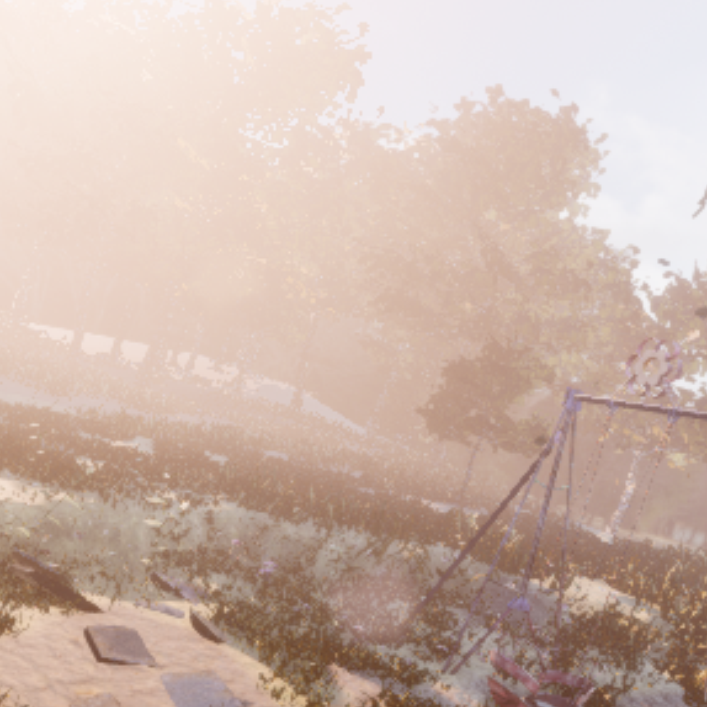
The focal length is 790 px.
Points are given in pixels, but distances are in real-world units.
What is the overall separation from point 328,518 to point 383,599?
5.73 metres

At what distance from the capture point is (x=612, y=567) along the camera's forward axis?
3012 cm

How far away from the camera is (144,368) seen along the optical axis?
2737 inches

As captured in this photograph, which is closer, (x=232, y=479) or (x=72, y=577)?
(x=72, y=577)

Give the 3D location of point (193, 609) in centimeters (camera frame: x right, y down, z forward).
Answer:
(-330, 526, 1544)

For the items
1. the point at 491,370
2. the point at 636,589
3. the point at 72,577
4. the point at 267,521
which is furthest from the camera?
the point at 491,370

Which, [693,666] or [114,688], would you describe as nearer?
[114,688]

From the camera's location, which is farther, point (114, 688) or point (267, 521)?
point (267, 521)

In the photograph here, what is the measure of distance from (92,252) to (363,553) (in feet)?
157

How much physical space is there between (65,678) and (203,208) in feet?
197

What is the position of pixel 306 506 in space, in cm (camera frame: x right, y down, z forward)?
(-162, 509, 2544)

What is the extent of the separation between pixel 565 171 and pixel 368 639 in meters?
46.5

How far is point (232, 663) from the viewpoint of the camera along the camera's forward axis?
13017mm

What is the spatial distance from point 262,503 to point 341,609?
7.27 metres

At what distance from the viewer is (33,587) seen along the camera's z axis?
44.7ft

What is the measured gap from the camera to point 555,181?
56007mm

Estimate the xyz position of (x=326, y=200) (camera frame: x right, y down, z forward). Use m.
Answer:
(-2.59, -12.44, 67.16)

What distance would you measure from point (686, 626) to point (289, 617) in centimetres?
1290

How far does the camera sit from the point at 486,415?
141 feet

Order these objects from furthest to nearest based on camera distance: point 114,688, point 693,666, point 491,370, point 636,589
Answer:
point 491,370 → point 636,589 → point 693,666 → point 114,688

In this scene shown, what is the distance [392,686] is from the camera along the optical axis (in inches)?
554

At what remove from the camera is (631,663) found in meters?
19.0

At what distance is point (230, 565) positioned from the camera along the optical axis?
1922 cm
